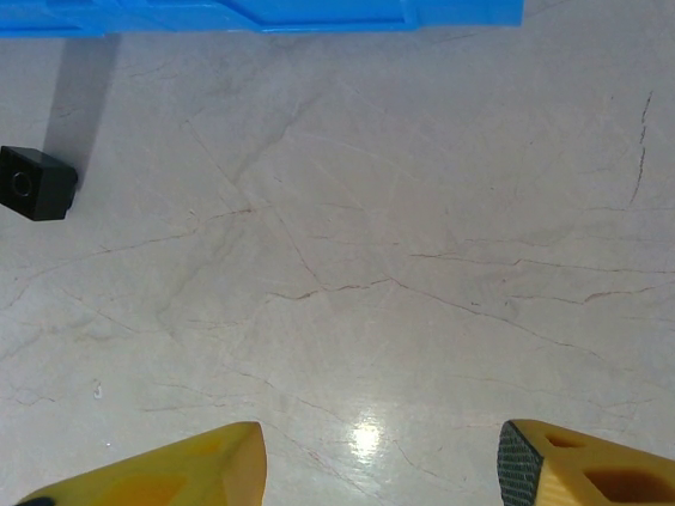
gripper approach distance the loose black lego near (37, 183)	17.5cm
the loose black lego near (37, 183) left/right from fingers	18.3cm left
